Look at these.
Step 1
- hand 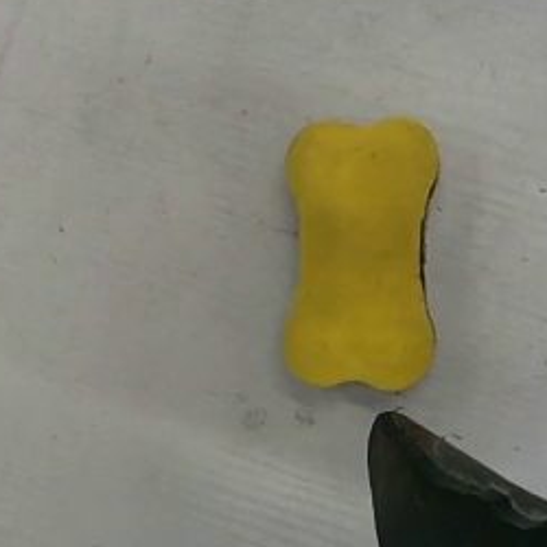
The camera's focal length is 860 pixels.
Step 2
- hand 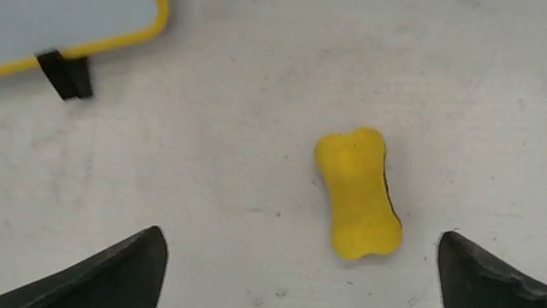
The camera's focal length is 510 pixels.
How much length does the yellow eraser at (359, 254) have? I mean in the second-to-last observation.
close to 6.9 centimeters
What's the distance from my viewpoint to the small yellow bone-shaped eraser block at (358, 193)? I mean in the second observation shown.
The small yellow bone-shaped eraser block at (358, 193) sits about 28.0 centimeters away.
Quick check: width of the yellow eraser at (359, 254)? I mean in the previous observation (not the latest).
roughly 3.3 centimeters
